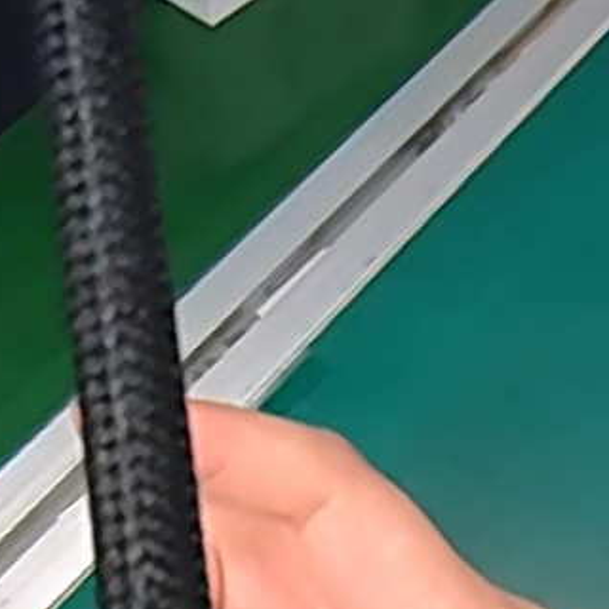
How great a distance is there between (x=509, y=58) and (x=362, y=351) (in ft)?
0.48

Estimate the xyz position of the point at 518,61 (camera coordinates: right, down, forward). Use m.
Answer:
(0.076, -0.087, 0.499)

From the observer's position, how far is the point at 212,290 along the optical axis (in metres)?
0.45

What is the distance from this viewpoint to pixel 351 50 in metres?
0.59

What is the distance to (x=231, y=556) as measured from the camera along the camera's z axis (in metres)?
0.25

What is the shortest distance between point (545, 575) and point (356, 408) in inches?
2.67

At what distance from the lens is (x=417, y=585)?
0.24m

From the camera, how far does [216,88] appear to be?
53.6 centimetres

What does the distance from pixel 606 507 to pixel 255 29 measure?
241 millimetres

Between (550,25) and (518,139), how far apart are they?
0.06 meters

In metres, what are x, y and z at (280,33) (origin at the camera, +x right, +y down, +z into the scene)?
(-0.009, -0.108, 0.551)

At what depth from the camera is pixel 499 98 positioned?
487 millimetres

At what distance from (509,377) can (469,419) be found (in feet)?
0.07

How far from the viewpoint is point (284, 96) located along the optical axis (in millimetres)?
566

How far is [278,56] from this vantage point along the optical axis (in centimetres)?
55.3

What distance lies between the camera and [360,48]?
0.60 meters

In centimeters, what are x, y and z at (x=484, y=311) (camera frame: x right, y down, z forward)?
(5.4, 0.2, 42.6)
